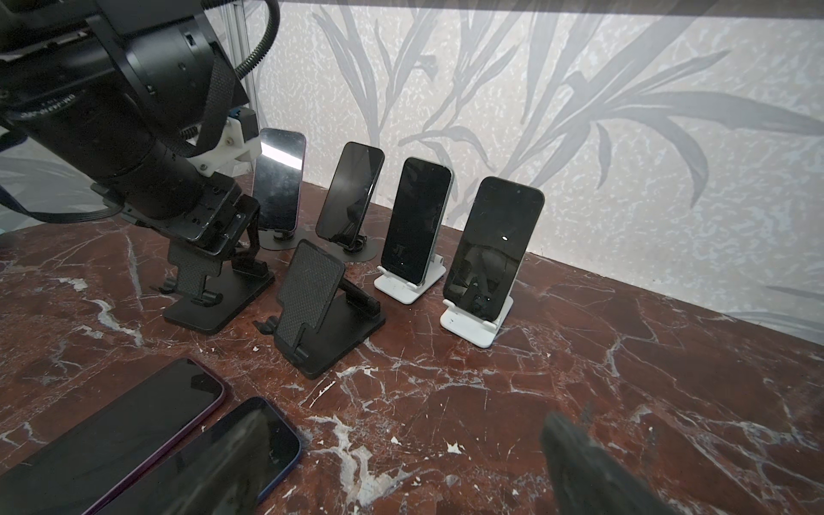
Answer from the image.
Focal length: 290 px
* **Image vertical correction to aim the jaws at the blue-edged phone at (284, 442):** down
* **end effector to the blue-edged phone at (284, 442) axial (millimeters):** 82
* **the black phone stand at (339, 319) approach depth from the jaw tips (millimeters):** 221
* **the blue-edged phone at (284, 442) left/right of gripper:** left
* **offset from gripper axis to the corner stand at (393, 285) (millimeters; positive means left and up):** [+17, -126]
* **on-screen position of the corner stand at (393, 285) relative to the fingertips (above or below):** above
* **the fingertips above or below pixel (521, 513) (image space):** above
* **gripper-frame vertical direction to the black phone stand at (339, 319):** down
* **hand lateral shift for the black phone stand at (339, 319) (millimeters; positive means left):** +79
